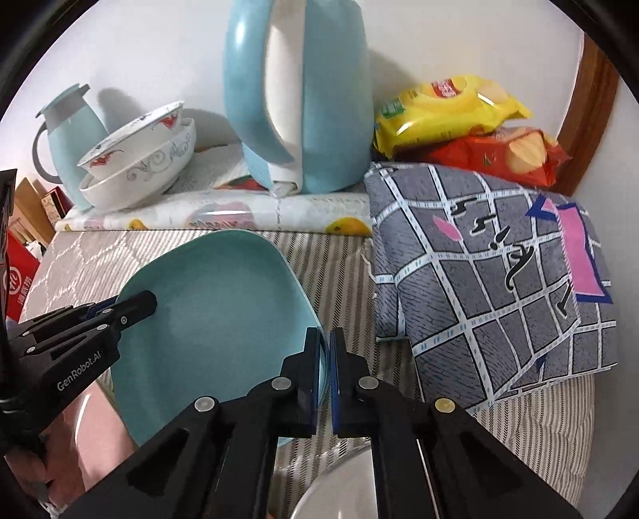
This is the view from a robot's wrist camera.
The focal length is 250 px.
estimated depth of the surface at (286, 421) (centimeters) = 6
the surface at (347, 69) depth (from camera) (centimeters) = 15
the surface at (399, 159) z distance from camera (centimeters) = 24
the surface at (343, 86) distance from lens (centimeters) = 16
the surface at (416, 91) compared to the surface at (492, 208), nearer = surface at (492, 208)
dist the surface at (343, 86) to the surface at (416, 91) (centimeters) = 13
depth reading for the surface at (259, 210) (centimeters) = 21
